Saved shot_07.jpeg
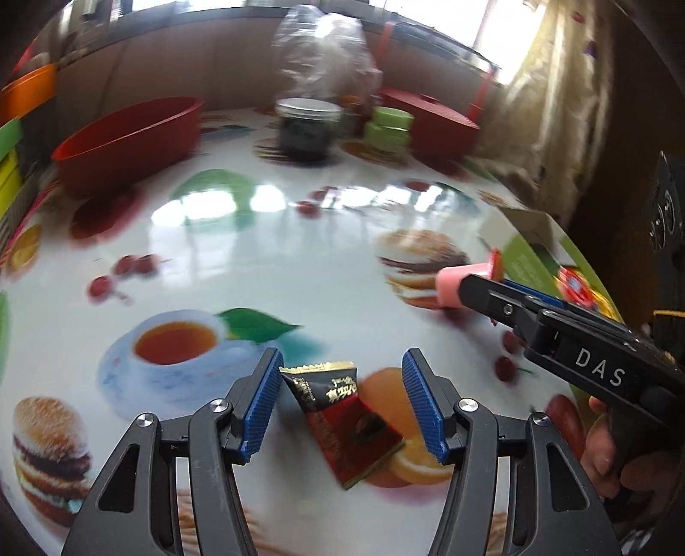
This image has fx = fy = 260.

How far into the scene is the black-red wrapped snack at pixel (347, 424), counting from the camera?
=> 10.6 cm
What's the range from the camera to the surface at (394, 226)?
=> 21.9 cm
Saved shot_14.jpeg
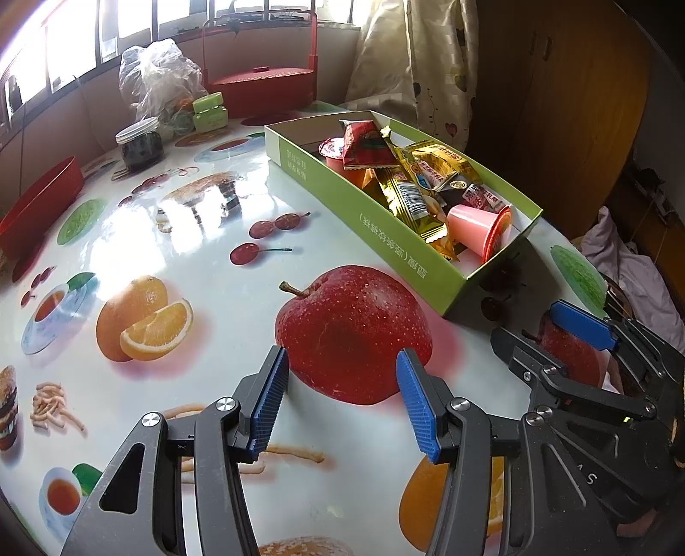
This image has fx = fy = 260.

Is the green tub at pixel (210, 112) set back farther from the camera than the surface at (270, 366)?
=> yep
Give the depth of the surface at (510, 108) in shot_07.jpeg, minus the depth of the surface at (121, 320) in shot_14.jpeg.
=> 38.1 cm
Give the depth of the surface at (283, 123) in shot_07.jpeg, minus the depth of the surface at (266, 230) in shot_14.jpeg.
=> 6.8 cm
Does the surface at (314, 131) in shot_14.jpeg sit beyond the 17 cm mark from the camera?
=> yep
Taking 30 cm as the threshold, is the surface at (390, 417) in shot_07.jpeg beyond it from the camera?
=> nope
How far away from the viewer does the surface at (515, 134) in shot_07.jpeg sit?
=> 55.4 cm
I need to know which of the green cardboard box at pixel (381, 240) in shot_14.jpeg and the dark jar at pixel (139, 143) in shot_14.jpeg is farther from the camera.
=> the dark jar
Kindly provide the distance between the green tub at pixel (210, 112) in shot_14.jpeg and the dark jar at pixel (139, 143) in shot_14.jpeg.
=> 11.7 cm
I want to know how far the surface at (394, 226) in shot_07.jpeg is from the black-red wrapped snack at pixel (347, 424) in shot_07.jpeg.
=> 16.5 cm
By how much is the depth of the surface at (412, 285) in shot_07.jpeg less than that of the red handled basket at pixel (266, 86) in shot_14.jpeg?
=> 15.9 cm
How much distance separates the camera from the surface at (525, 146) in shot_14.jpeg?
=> 64.0 cm
